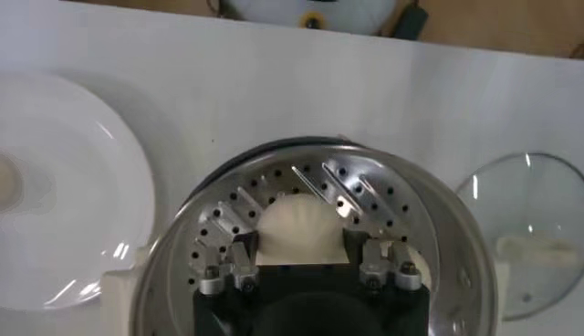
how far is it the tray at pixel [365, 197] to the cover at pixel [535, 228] 39.1 cm
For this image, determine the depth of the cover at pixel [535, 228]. The cover at pixel [535, 228] sits about 49.8 cm away.
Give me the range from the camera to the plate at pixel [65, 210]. It's 40.9 cm away.
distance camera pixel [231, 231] I'd estimate 29.3 cm.
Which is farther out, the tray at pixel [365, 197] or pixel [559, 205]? Pixel [559, 205] is farther.
